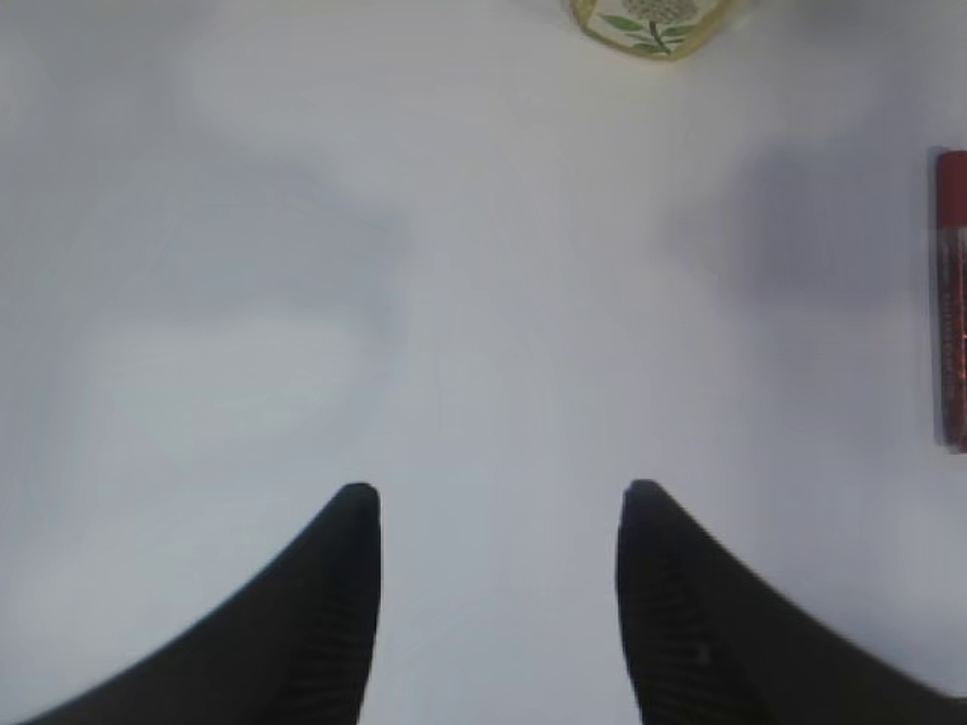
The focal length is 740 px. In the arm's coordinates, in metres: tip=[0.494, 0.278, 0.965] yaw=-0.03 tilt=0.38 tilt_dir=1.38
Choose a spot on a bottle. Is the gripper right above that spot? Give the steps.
Bottle: pixel (653, 29)
Where the gripper would land: (460, 415)
Error right in the picture: about 0.073 m
Error up in the picture: about 0.156 m
Picture right, in the arm's axes = (cos(yaw), sin(yaw)) = (cos(-0.03), sin(-0.03)) = (1.000, -0.030)
Picture up, in the arm's axes = (-sin(yaw), cos(yaw)) = (0.030, 1.000)
Move = error right * picture right + error up * picture up = 0.073 * (1.000, -0.030) + 0.156 * (0.030, 1.000) = (0.078, 0.154) m
New position = tip + move = (0.494, 0.278) + (0.078, 0.154) = (0.572, 0.432) m
Distance to move = sqrt(0.078^2 + 0.154^2) = 0.173 m
Lined up (within 0.02 m)? 0.173 >= 0.02, so no
